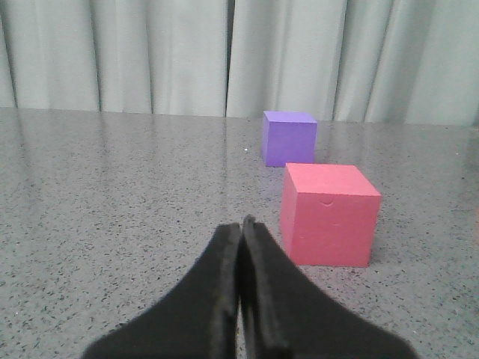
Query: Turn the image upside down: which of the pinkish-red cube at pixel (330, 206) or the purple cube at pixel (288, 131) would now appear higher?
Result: the pinkish-red cube
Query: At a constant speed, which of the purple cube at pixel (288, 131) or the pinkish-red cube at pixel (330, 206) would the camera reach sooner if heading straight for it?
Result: the pinkish-red cube
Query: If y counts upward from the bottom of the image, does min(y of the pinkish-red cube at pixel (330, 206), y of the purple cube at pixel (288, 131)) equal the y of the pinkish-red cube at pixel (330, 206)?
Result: yes
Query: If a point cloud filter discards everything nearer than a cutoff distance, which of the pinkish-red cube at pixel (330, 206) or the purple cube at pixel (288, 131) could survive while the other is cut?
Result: the purple cube
